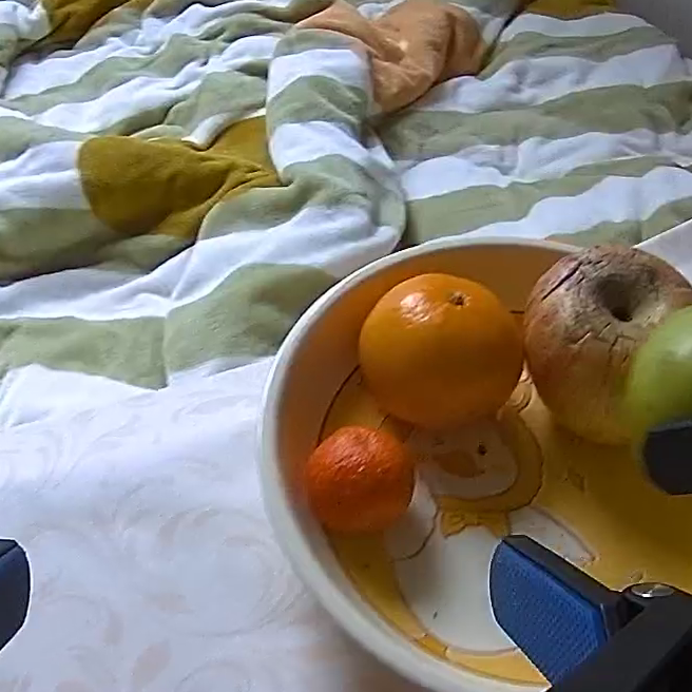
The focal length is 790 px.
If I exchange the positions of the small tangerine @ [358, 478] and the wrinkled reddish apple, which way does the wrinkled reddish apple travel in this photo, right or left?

Left

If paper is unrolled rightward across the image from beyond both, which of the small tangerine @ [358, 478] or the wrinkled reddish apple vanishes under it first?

The small tangerine

